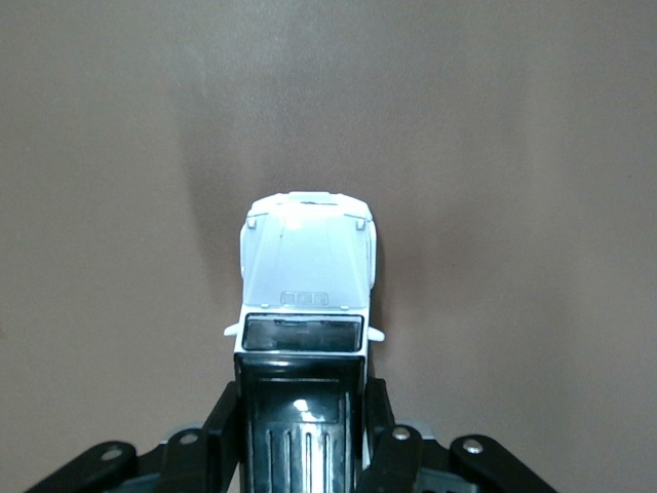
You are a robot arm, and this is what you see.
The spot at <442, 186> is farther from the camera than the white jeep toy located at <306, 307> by 2.5 cm.
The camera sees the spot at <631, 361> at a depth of 17.2 cm.
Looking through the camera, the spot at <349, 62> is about 15.6 cm away.
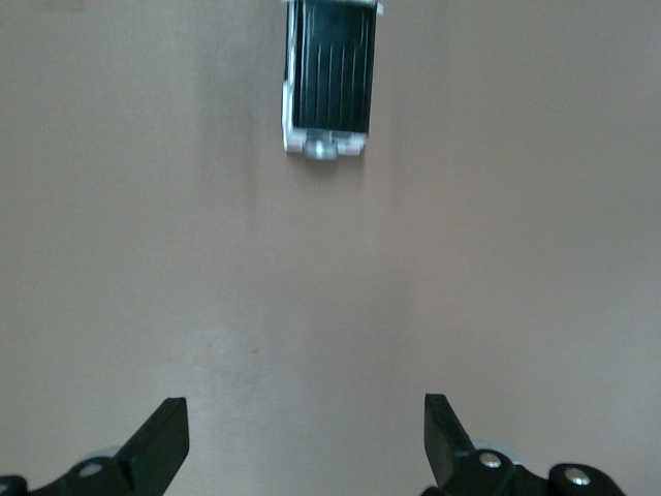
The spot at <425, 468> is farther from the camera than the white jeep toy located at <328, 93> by 10.4 cm.
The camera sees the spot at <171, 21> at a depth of 23.5 cm.
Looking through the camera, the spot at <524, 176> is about 28.9 cm away.
